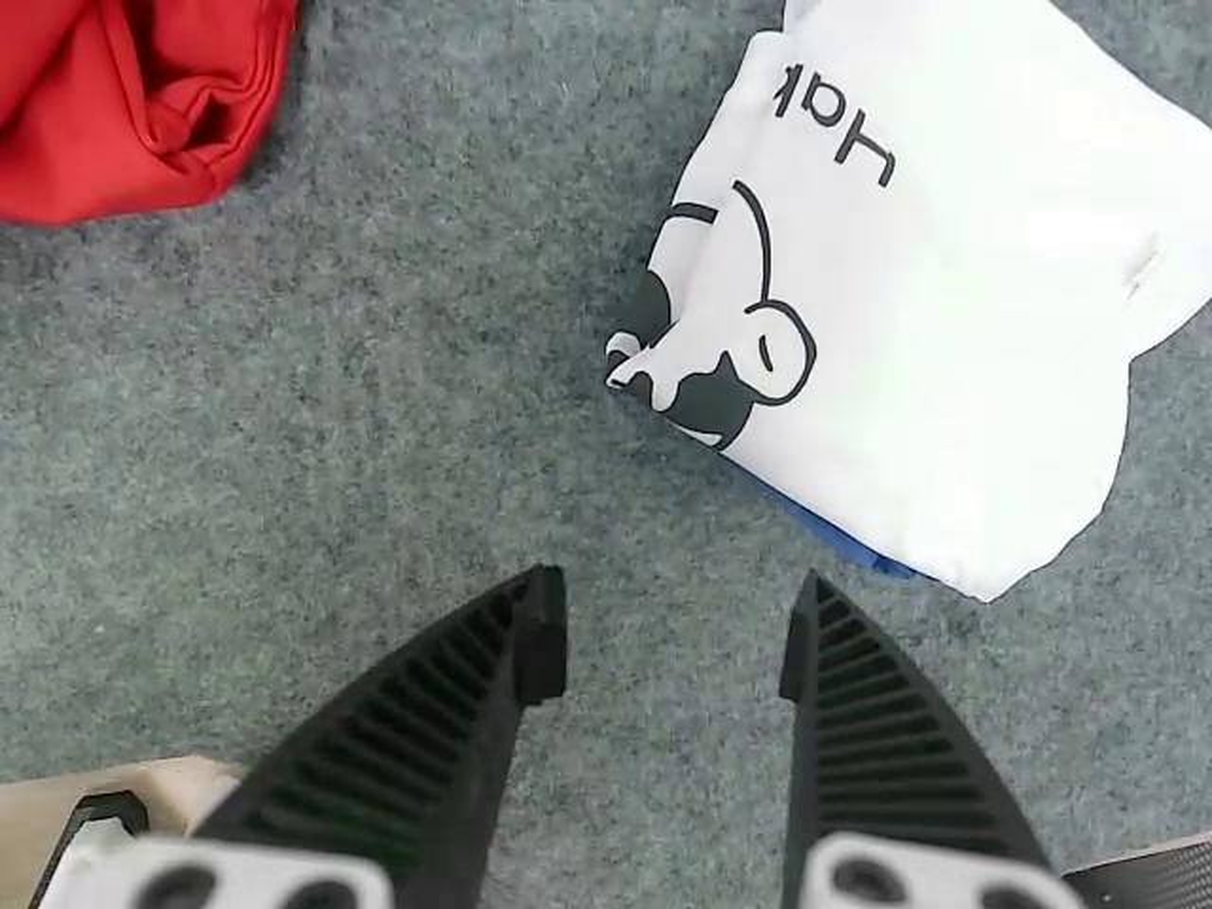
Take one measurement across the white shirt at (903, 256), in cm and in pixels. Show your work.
True span ≈ 14.0 cm
Edge pixels: (695, 148), (1130, 375)
Span in the image = √((1130 − 695)² + (375 − 148)²) = 491 px
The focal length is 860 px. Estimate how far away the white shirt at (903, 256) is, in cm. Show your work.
Distance from the camera = focal length × true span ÷ span in the image = 860 × 14.0 ÷ 491 = 24.5 cm
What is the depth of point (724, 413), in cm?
22.4
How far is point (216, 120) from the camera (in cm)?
22.1
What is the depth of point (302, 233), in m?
0.244
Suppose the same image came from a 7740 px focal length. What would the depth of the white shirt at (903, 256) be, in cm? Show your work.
Distance from the camera = focal length × true span ÷ span in the image = 7740 × 14.0 ÷ 491 = 220.7 cm
